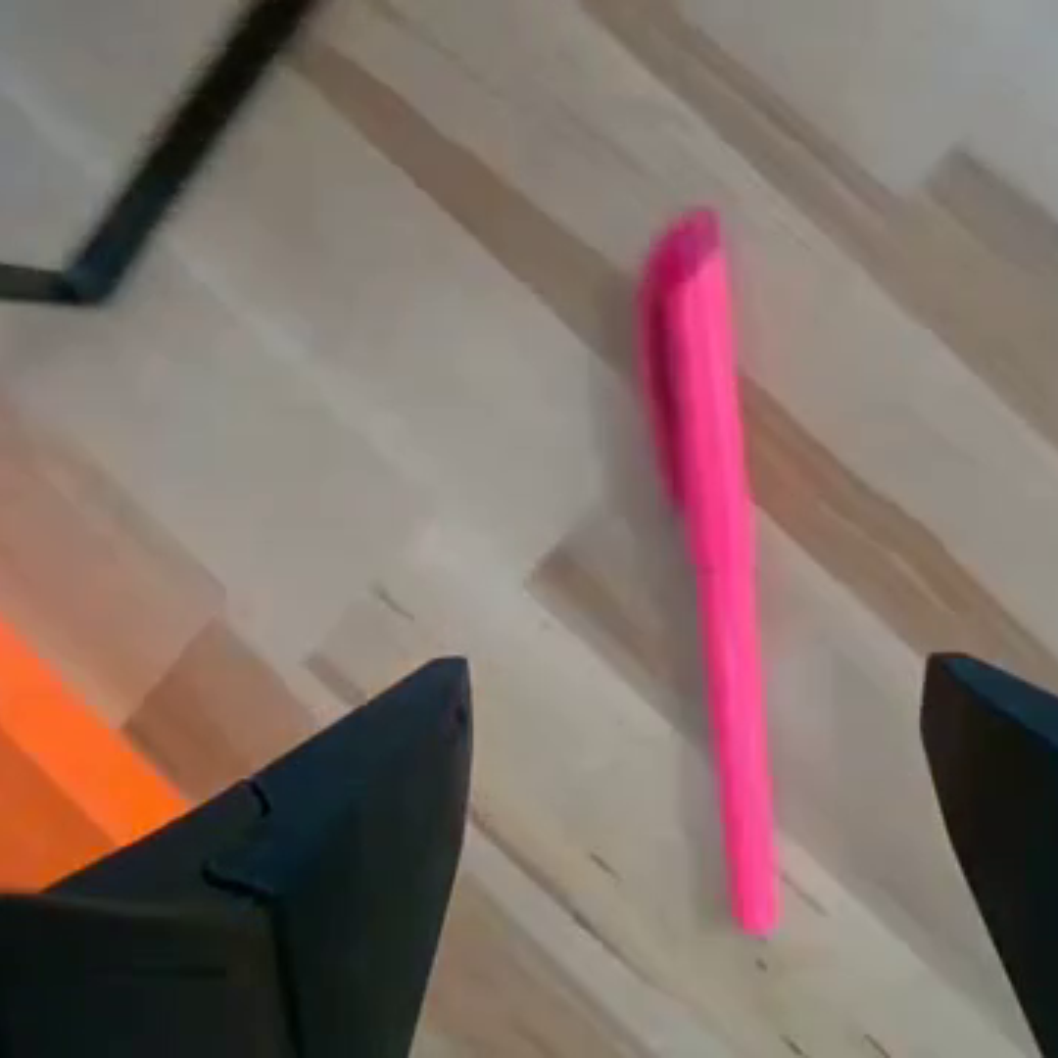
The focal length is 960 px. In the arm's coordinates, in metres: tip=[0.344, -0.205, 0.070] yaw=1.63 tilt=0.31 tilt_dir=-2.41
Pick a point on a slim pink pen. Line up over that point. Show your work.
Slim pink pen: pixel (712, 559)
Spot straight below the gripper: (751, 585)
Offset right in the image: about -0.008 m
Offset up in the image: about 0.004 m
Image right, in the arm's axes = (cos(yaw), sin(yaw)) = (cos(1.63), sin(1.63)) = (-0.059, 0.998)
Image up, in the arm's axes = (-sin(yaw), cos(yaw)) = (-0.998, -0.059)
Move = offset right * image right + offset up * image up = -0.008 * (-0.059, 0.998) + 0.004 * (-0.998, -0.059) = (-0.004, -0.008) m
Target = tip + move = (0.344, -0.205) + (-0.004, -0.008) = (0.340, -0.213) m
Distance to move = sqrt((-0.004)^2 + (-0.008)^2) = 0.009 m
Lined up before moving (within 0.02 m)? 0.009 < 0.02, so yes
